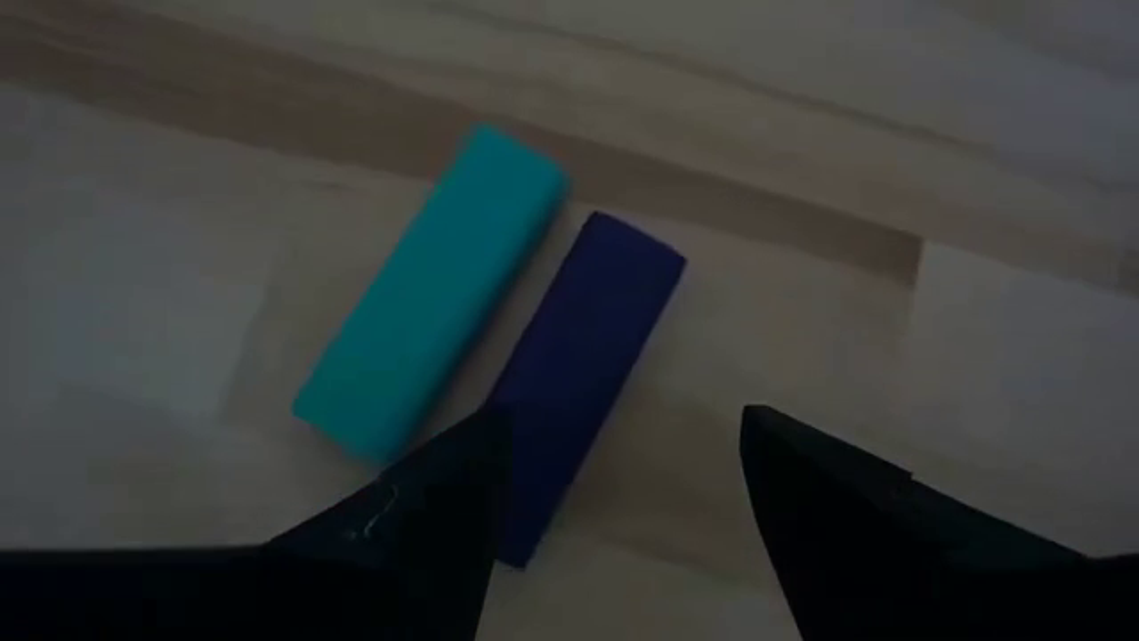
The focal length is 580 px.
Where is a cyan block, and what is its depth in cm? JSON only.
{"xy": [433, 292], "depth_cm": 12.3}
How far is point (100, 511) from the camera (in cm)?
13.1
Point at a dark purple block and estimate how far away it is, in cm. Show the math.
Pixel: (577, 381)
Edges: (507, 361), (608, 415)
Size in the image = √((608 - 507)² + (415 - 361)²) = 115 px
True size ≈ 2.4 cm
Distance from the camera = focal length × true size / size in the image = 580 × 2.4 / 115 = 12.1 cm
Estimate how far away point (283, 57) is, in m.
0.146
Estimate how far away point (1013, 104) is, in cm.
14.4
